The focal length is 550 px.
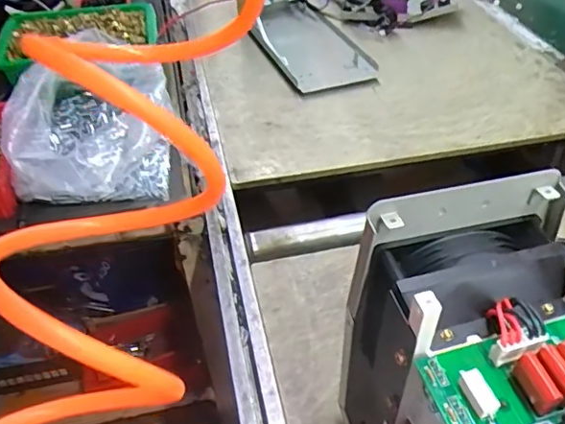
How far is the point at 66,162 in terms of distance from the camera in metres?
0.679

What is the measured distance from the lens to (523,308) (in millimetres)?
308

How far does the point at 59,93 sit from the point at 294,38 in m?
0.493

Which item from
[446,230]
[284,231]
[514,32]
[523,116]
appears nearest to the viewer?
[446,230]

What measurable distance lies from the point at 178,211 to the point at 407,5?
103.3 centimetres

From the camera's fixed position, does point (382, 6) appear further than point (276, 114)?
Yes

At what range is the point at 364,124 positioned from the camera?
857 mm

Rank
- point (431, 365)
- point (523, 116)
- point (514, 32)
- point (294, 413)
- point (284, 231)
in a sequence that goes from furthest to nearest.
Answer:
1. point (514, 32)
2. point (523, 116)
3. point (284, 231)
4. point (294, 413)
5. point (431, 365)

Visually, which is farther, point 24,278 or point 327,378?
point 24,278

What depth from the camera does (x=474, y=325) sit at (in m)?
0.329

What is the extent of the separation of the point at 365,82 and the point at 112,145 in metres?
0.445

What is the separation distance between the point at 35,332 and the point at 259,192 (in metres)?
0.641

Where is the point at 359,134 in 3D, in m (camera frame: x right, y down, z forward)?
(0.118, -0.119, 0.839)

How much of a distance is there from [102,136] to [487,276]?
55.9 centimetres

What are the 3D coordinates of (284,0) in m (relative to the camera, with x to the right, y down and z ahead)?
(0.004, -0.425, 1.107)

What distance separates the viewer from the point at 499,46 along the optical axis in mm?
1022

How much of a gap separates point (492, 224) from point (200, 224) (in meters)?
0.411

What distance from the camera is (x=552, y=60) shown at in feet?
3.287

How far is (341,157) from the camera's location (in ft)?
2.564

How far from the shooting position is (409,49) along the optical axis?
1.040 metres

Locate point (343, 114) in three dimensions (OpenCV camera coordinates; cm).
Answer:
(9.8, -15.6, 87.5)

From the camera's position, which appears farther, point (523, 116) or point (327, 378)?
point (523, 116)

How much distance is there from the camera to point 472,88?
0.920 m
